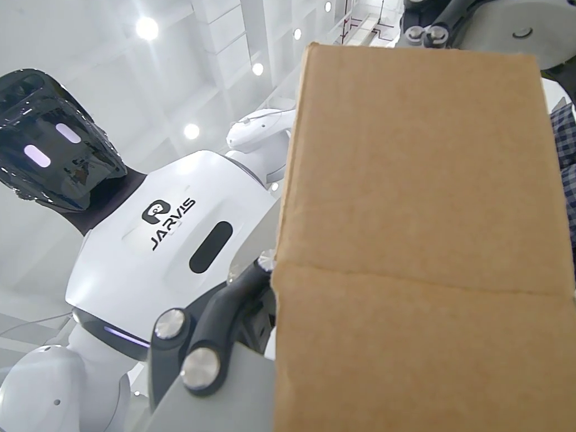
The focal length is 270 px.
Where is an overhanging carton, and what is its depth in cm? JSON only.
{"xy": [432, 343], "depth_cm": 5.0}
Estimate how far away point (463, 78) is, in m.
0.083
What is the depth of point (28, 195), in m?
0.356
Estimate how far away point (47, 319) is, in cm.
337.2
